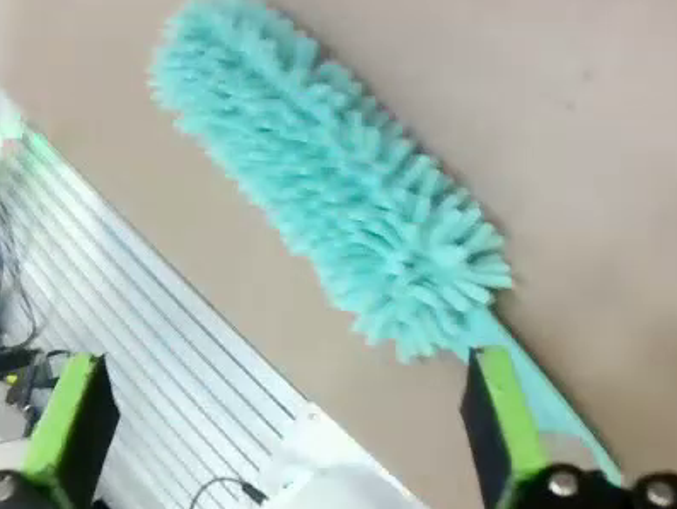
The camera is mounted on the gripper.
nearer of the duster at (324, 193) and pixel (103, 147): duster at (324, 193)
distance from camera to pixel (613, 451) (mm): 334
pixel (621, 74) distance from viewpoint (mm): 307
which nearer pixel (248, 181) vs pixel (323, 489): pixel (248, 181)
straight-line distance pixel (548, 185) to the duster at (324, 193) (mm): 130
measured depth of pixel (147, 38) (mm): 475
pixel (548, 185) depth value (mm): 339
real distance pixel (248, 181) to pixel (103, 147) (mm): 209
